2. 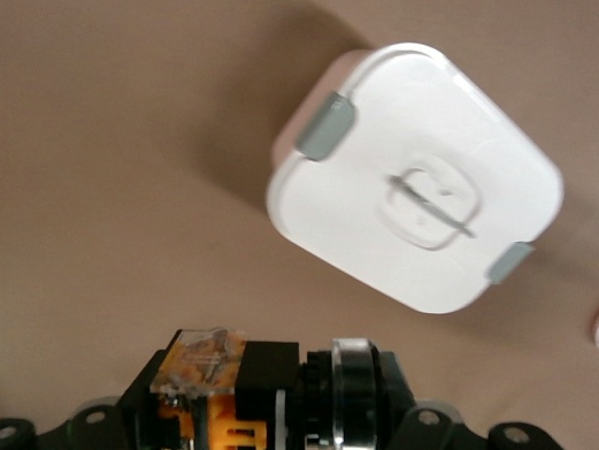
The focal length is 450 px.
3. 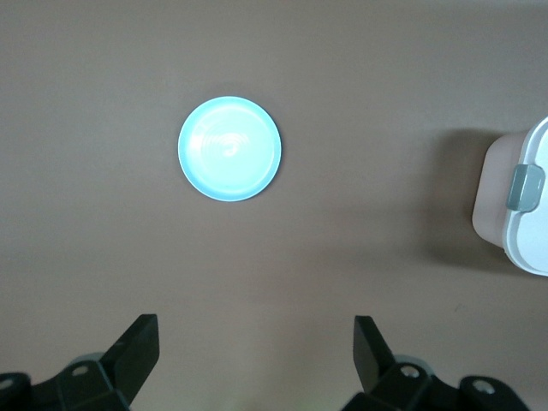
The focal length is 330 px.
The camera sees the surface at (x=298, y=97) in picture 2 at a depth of 56 centimeters.
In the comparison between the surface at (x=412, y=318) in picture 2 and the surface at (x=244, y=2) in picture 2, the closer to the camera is the surface at (x=244, y=2) in picture 2.
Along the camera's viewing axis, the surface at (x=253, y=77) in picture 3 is 59 centimeters out.
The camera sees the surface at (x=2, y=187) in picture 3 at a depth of 63 centimeters.
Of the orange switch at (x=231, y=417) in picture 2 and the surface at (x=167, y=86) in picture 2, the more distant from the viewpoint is the surface at (x=167, y=86) in picture 2.
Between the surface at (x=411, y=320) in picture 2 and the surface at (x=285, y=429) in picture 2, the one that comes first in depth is the surface at (x=285, y=429) in picture 2.
